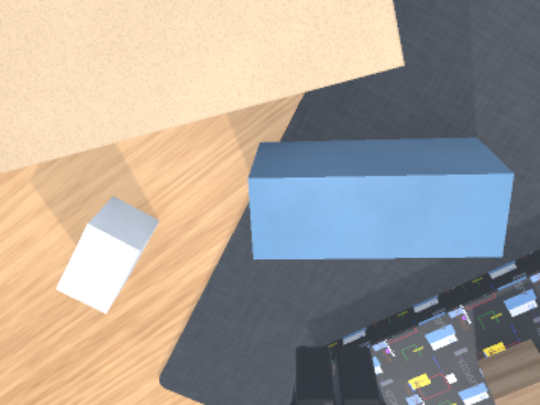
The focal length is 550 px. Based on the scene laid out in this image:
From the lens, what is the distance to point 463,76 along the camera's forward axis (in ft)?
1.026

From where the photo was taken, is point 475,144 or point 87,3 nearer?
point 87,3

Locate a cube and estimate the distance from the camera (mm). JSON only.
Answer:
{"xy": [525, 390], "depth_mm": 319}

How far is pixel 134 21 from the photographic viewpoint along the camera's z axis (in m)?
0.261

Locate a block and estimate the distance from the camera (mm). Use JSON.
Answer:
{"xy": [378, 199], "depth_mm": 273}

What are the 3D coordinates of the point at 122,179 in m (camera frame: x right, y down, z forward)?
(-0.095, -0.014, 0.355)

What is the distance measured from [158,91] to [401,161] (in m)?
0.129

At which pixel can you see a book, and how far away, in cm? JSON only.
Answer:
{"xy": [505, 313], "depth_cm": 34.3}

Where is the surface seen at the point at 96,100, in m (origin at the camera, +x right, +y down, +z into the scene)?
(-0.086, -0.050, 0.276)

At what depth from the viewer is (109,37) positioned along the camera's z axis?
0.868 feet

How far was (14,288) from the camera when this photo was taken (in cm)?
39.2

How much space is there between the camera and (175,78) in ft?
0.883

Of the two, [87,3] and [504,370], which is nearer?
[87,3]

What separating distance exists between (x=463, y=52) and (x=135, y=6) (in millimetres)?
177

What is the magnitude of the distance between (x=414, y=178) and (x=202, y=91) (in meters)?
0.112

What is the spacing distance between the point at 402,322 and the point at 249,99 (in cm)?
18.8

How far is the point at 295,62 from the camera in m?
0.262

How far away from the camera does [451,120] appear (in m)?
0.322

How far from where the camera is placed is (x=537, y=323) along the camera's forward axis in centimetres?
34.4
